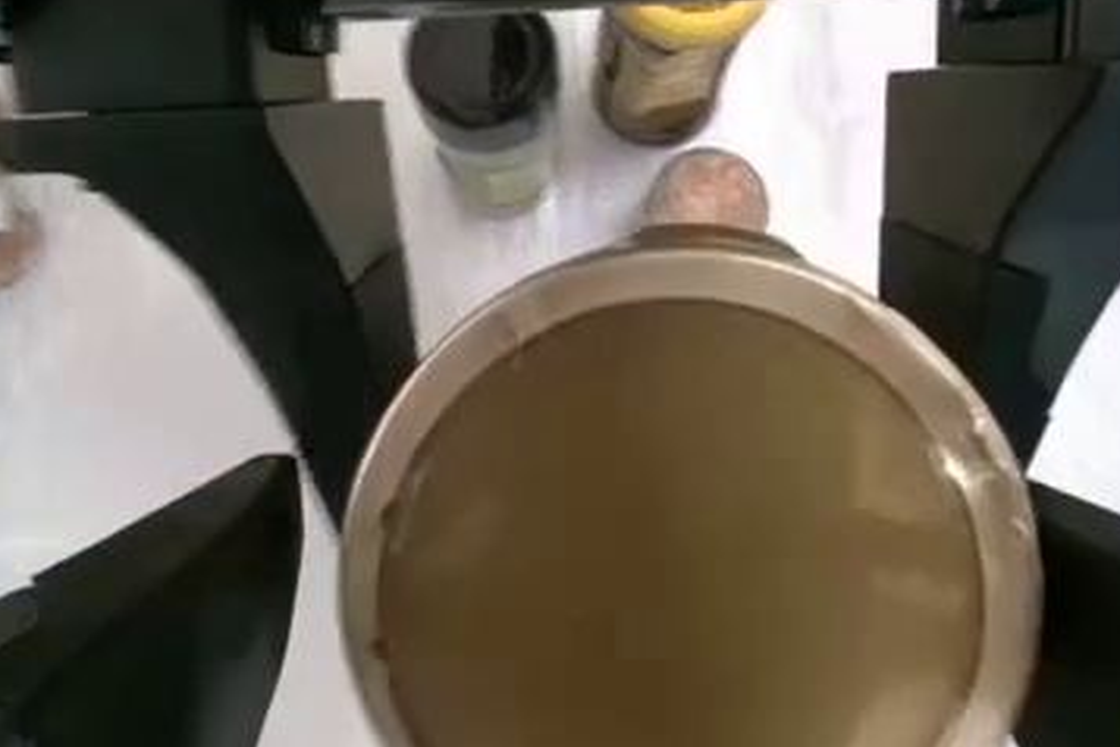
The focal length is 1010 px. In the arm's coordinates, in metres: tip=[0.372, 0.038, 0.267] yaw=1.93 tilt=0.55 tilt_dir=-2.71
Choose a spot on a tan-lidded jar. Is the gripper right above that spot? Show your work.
Tan-lidded jar: at (691, 544)
Spot straight below the gripper: (627, 495)
Error right in the picture ≈ 0.004 m
Error up in the picture ≈ -0.005 m
Picture right, in the arm's axes = (cos(yaw), sin(yaw)) = (cos(1.93), sin(1.93)) = (-0.352, 0.936)
Picture up, in the arm's axes = (-sin(yaw), cos(yaw)) = (-0.936, -0.352)
Move = error right × picture right + error up × picture up = 0.004 × (-0.352, 0.936) + (-0.005) × (-0.936, -0.352) = (0.003, 0.006) m
Target = tip + move = (0.372, 0.038) + (0.003, 0.006) = (0.375, 0.044) m
Length of the move = √(0.003² + 0.006²) = 0.007 m
Lined up (within 0.02 m)? 0.007 < 0.02, so yes
